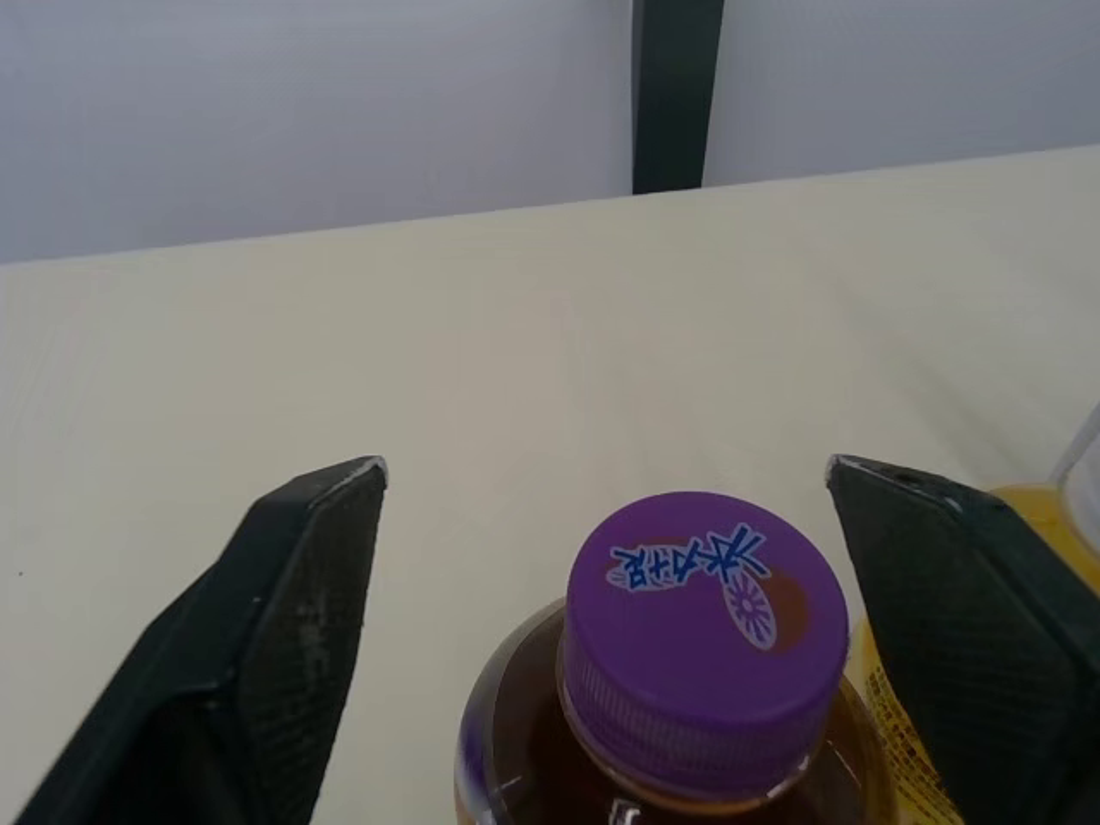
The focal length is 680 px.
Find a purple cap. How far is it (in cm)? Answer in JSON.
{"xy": [705, 652], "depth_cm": 7.5}
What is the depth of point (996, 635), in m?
0.065
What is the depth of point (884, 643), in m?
0.081
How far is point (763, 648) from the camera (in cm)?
7.7
